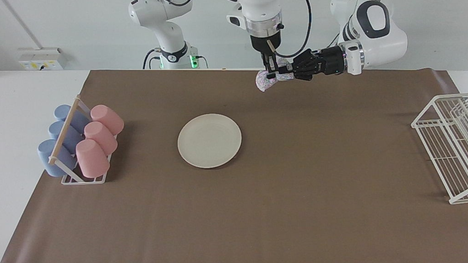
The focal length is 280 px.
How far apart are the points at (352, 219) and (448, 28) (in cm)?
165.6
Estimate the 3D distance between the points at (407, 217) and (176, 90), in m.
0.963
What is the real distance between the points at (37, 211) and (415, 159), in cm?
125.1
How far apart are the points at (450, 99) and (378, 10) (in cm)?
45.1
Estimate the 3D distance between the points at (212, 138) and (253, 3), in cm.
57.1
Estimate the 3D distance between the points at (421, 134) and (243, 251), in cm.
75.3
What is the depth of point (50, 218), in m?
0.857
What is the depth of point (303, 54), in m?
0.750
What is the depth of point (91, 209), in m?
0.877
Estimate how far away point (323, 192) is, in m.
0.923
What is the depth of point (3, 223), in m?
0.845
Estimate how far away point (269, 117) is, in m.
1.100
